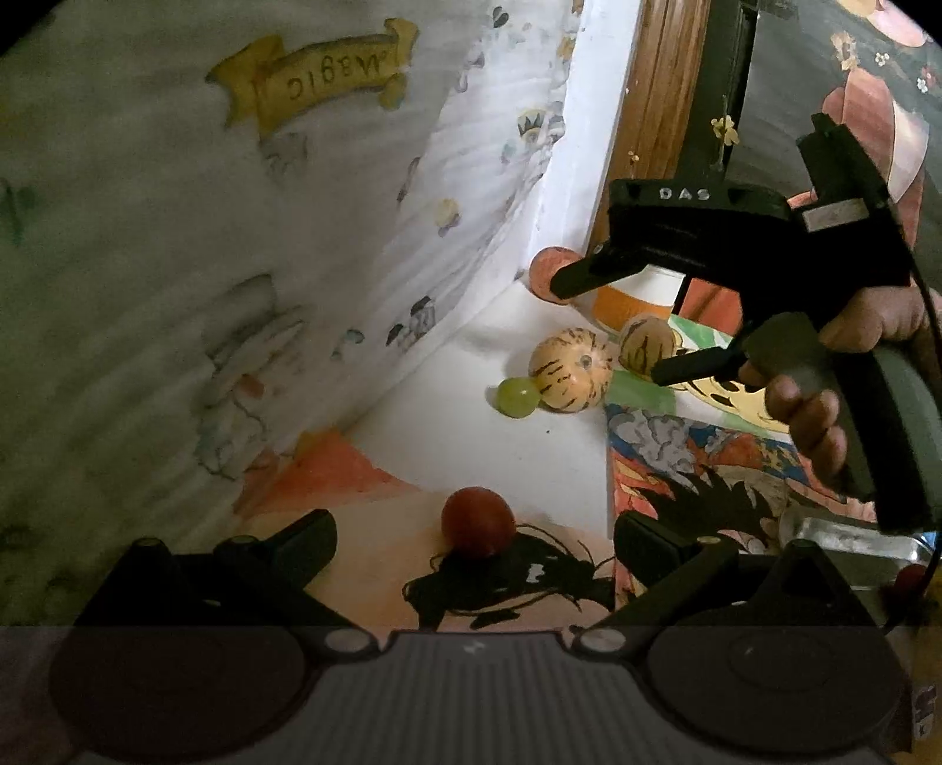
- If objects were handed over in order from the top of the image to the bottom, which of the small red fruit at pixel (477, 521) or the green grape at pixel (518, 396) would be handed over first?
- The green grape.
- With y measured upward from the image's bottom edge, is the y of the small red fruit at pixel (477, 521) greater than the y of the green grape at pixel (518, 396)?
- No.
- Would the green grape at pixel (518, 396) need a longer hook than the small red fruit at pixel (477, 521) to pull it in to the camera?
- Yes.
